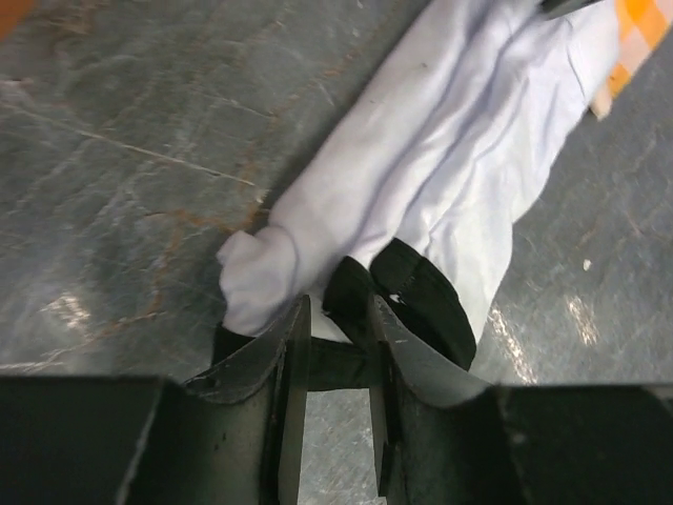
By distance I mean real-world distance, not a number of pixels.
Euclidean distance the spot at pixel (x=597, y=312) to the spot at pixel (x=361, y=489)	19 centimetres
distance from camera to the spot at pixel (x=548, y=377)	25 centimetres
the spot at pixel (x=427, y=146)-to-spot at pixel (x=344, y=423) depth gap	3 centimetres
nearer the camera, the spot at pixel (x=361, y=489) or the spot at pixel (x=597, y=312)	The spot at pixel (x=361, y=489)
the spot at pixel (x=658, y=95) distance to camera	28 centimetres
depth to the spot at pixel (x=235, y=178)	16 centimetres
